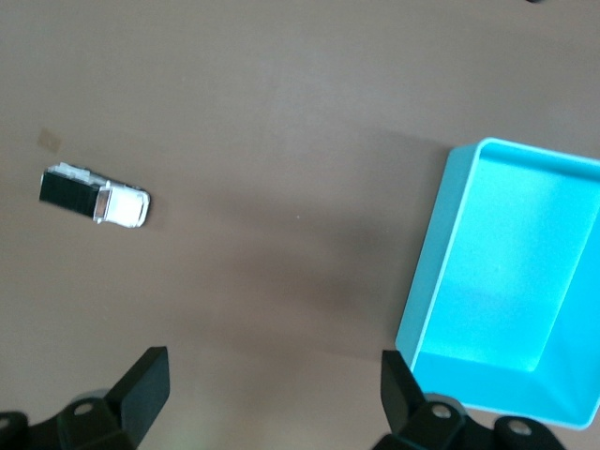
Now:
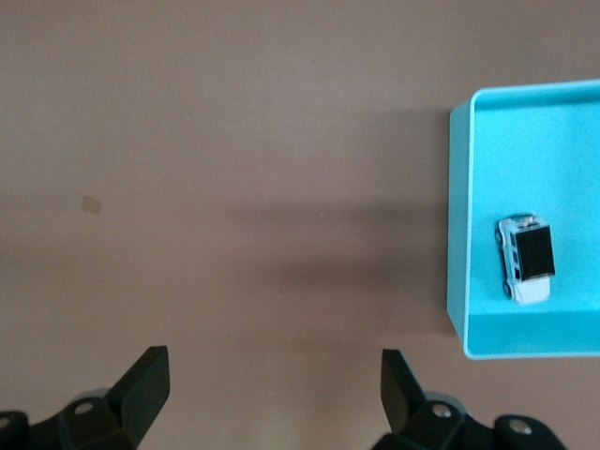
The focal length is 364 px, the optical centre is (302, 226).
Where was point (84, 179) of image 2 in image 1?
[49, 111]
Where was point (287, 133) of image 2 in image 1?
[284, 124]
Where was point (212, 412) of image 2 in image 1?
hidden
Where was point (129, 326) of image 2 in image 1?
[61, 283]
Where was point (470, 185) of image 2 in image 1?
[454, 227]
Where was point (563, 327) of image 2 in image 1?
[498, 381]
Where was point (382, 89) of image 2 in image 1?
[391, 107]
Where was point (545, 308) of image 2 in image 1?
[485, 360]
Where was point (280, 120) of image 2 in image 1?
[281, 109]
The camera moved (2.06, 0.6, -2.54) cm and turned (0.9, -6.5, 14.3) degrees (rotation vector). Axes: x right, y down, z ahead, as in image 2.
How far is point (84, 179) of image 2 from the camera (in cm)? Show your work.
Match in image 1: (49, 111)
Lens distortion: small
With the camera's turn undone = (49, 111) rotated by (-0.9, 6.5, -14.3) degrees = (89, 181)
Parallax in x = 89 − 84 = 5 px, too small to triangulate
Estimated depth ≈ 54.2 cm
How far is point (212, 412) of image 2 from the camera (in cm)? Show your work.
Match in image 1: hidden, so can't triangulate
Estimated depth ≈ 61.3 cm
